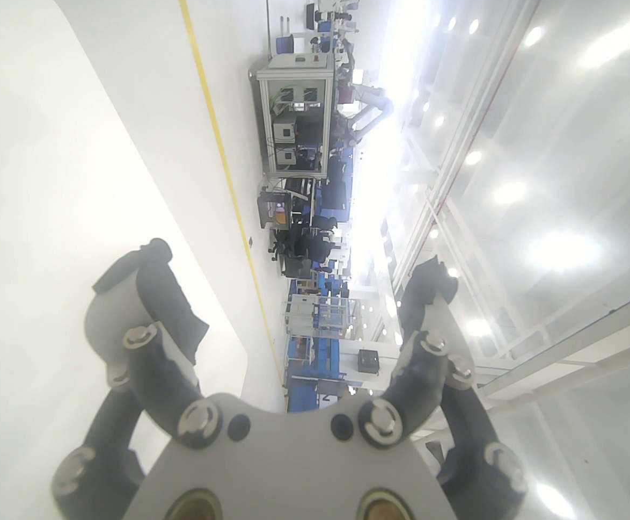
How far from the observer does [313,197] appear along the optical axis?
140.39 inches

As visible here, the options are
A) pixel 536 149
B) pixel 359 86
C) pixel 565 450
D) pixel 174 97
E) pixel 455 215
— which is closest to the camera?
pixel 174 97

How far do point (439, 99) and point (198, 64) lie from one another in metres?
6.590

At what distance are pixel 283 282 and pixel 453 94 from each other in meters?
6.057

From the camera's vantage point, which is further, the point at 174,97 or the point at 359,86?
the point at 359,86

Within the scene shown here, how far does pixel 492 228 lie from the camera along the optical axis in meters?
5.212

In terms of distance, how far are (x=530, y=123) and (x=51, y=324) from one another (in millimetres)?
6395

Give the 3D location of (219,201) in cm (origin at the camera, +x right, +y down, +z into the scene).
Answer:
(-85.6, -51.9, 203.8)

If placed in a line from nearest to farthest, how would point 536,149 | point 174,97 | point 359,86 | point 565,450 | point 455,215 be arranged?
1. point 174,97
2. point 359,86
3. point 565,450
4. point 536,149
5. point 455,215

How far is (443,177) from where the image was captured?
6.228 metres

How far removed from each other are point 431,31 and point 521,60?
2106mm

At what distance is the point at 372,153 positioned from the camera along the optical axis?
6.361m

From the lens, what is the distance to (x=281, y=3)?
11.657 ft

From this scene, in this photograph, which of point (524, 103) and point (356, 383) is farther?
point (356, 383)

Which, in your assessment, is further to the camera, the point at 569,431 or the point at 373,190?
the point at 373,190

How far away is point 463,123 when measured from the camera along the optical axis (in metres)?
5.607

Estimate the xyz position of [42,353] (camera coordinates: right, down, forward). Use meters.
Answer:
(-0.263, 0.090, 0.211)

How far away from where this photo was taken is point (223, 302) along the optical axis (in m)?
2.246

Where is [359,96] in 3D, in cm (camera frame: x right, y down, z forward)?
(55.9, -211.1, 311.6)

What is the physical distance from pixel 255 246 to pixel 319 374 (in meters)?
4.454

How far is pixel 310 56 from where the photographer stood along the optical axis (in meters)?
2.848

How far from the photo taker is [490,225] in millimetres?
5233

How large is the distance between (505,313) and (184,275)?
242.16 inches
